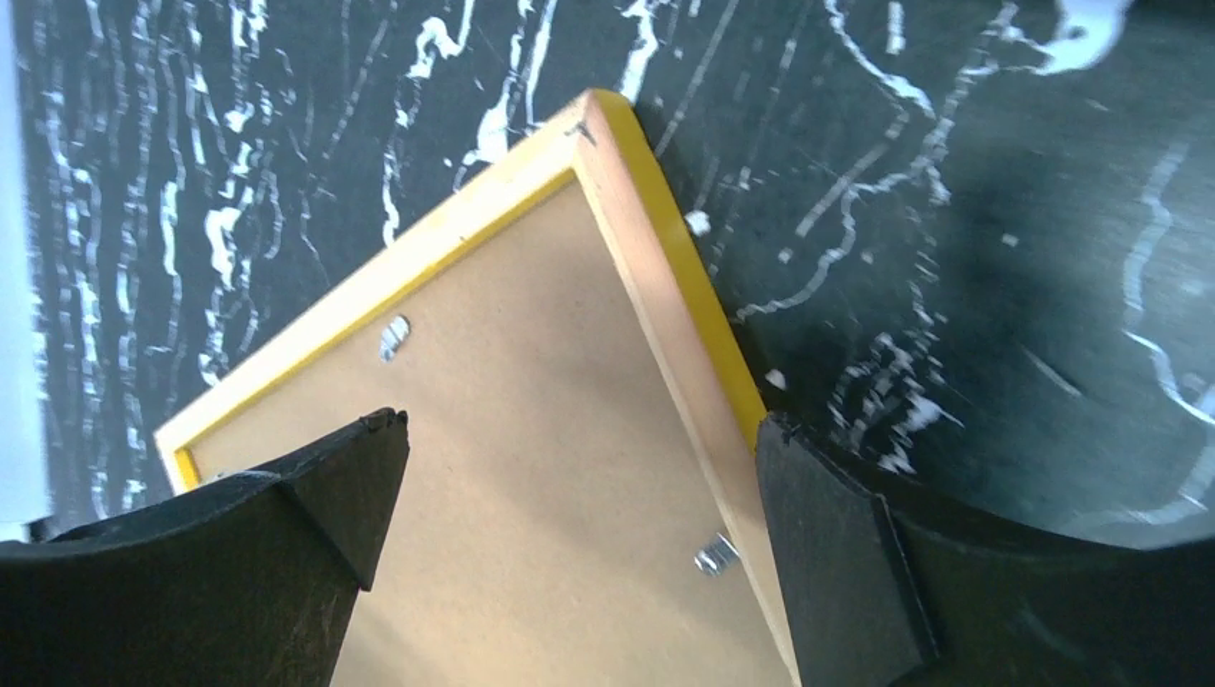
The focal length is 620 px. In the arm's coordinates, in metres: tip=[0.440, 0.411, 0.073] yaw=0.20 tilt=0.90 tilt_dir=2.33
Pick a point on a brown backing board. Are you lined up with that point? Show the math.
Brown backing board: at (542, 590)
Where the gripper would land if it went straight down: (650, 394)
Gap right in the picture ≈ -0.045 m
Gap up in the picture ≈ -0.078 m
Picture right, in the arm's axes = (cos(yaw), sin(yaw)) = (cos(0.20), sin(0.20)) = (0.980, 0.199)
Picture up, in the arm's axes = (-sin(yaw), cos(yaw)) = (-0.199, 0.980)
Move = gap right * picture right + gap up * picture up = -0.045 * (0.980, 0.199) + (-0.078) * (-0.199, 0.980) = (-0.029, -0.085) m
Goal = tip + move = (0.440, 0.411) + (-0.029, -0.085) = (0.411, 0.326) m
Distance to move = sqrt((-0.029)^2 + (-0.085)^2) = 0.090 m
Lined up (within 0.02 m)? 0.090 >= 0.02, so no
